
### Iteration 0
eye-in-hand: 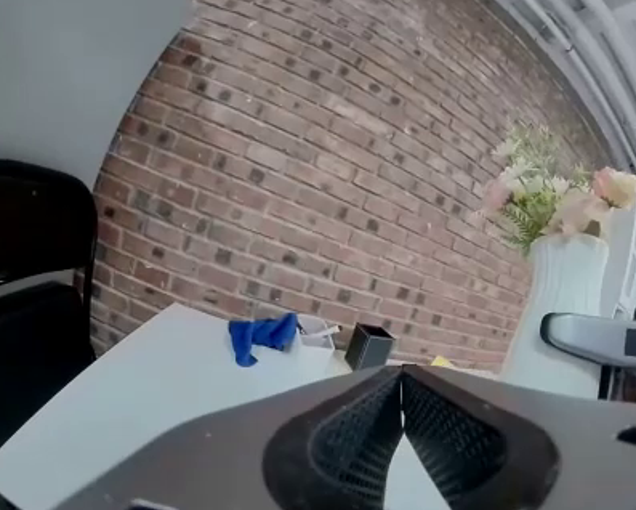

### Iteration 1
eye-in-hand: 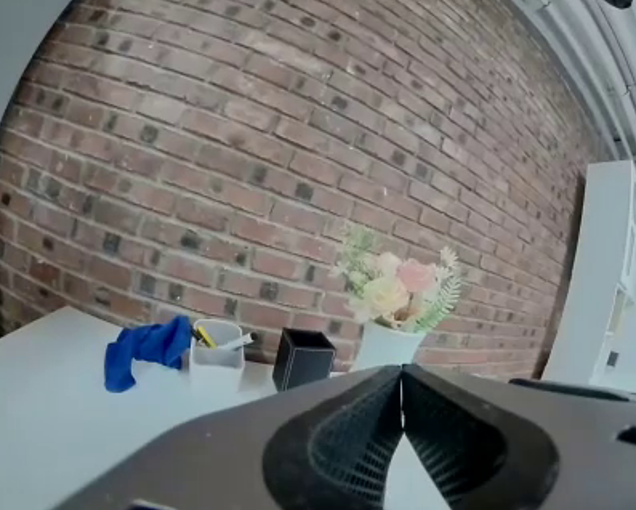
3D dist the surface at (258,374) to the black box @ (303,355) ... 0.147 m
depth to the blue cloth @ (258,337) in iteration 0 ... 0.608 m
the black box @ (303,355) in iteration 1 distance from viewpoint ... 0.434 m
